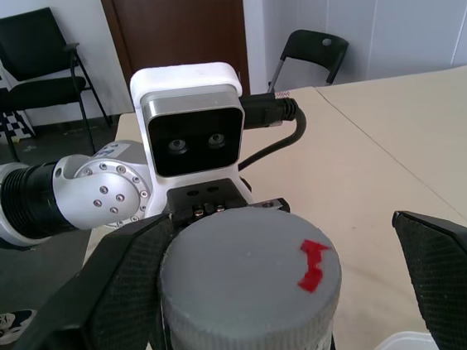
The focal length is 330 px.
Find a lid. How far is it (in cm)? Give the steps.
Position in the image: (249, 285)
Edges: (161, 284), (339, 284)
Apparent size = 339 - 161 = 178 px
True size ≈ 4.3 cm
Depth = focal length × true size / apparent size = 330 × 4.3 / 178 = 8.0 cm
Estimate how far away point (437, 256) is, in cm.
7.8
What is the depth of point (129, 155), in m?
0.24
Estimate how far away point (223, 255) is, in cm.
8.5
